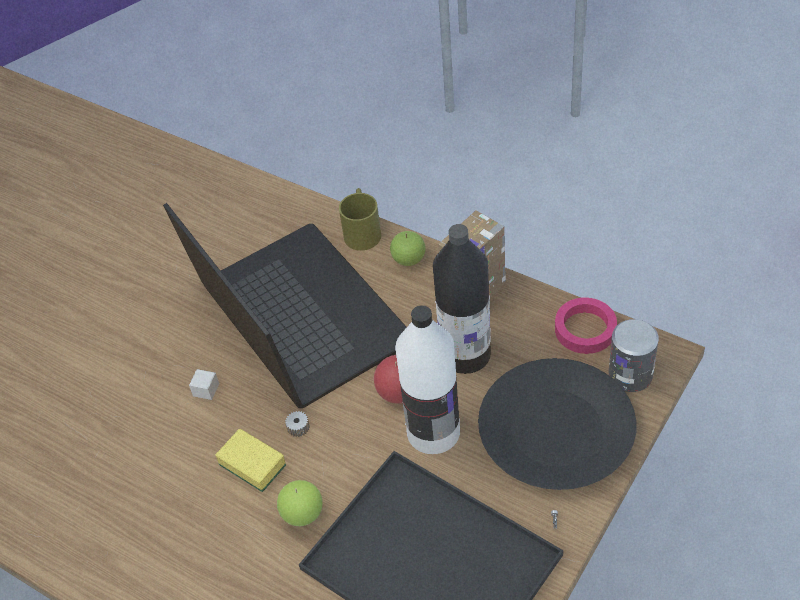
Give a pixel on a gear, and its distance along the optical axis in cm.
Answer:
(297, 424), 193.5 cm

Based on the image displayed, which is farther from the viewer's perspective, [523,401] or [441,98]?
[441,98]

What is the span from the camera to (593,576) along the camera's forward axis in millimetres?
2564

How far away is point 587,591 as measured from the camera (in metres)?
2.542

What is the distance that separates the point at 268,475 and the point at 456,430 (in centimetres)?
31.1

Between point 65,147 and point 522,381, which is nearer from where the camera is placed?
point 522,381

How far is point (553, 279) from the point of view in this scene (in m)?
3.114

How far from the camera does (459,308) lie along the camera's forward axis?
6.116 ft

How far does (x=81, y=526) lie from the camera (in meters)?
1.868

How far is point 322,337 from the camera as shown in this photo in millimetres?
2059

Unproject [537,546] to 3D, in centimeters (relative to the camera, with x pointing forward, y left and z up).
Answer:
(177.9, -20.9, -37.5)

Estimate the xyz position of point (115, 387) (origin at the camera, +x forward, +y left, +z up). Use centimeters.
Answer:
(204.0, 49.7, -15.3)

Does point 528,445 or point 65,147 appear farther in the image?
point 65,147

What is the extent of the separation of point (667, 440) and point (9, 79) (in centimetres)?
172.6

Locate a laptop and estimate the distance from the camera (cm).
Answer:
(300,310), 210.3 cm

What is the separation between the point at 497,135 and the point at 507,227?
0.377 metres

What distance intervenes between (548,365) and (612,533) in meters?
0.806

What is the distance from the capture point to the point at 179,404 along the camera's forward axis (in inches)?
78.97

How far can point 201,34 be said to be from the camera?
12.847 ft
